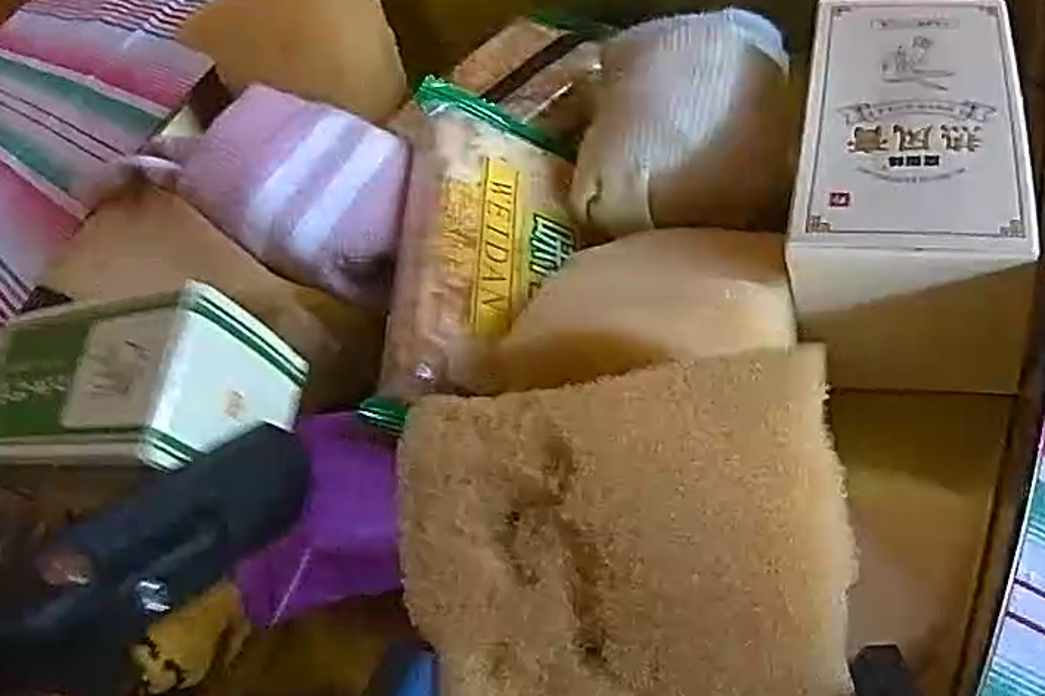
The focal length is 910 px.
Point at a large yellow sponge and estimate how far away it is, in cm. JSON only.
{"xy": [630, 564], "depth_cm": 11.3}
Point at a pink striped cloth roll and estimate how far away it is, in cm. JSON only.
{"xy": [303, 185], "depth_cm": 21.9}
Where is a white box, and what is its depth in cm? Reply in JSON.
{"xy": [909, 251], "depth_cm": 17.1}
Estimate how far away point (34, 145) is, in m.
0.396
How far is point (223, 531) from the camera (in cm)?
12.4
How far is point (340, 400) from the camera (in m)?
0.221
